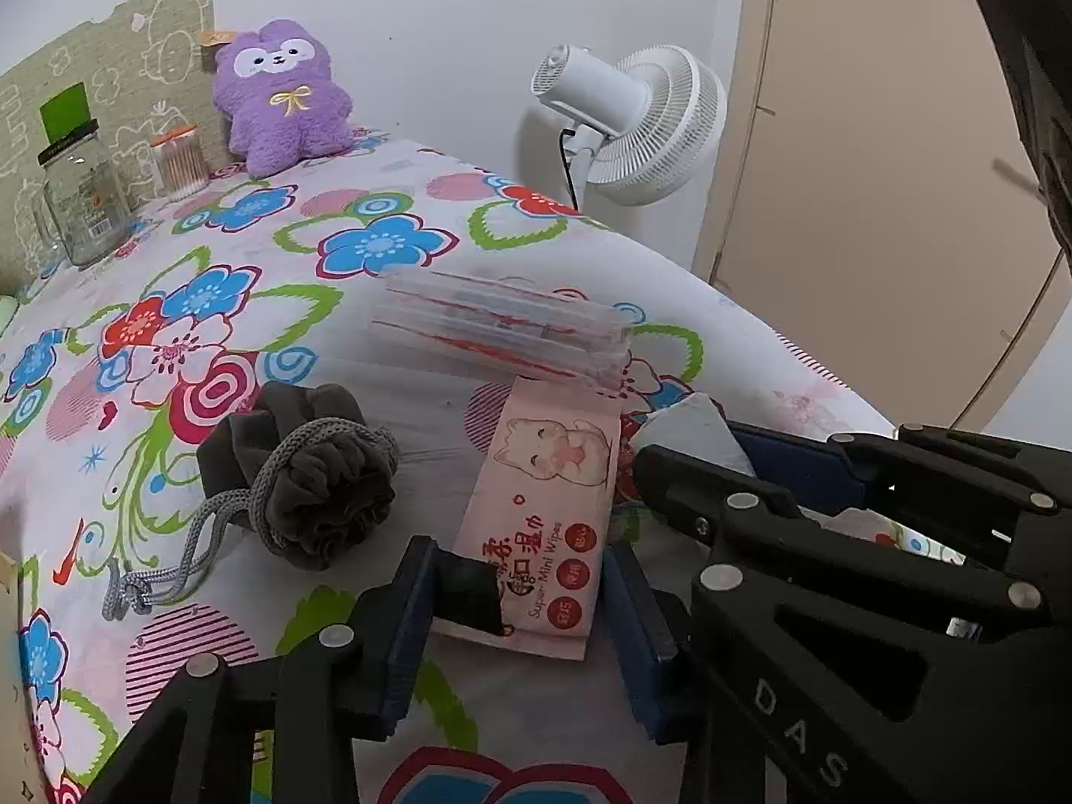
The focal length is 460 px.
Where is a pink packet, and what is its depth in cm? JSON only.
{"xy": [538, 508], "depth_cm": 12.7}
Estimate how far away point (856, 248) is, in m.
0.742
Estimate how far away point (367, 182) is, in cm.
32.0
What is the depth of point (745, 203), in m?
0.945
